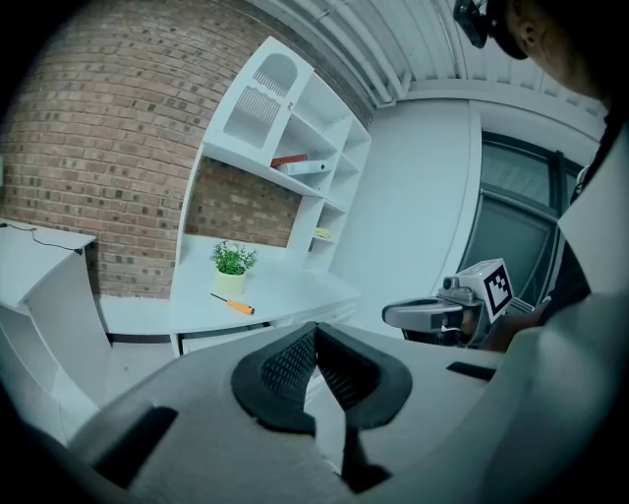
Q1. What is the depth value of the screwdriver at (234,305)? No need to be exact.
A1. 17 inches

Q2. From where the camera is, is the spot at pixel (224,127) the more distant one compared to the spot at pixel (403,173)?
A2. no

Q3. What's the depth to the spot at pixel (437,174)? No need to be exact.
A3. 36 inches

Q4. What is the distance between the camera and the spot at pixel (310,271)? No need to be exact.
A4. 42 inches

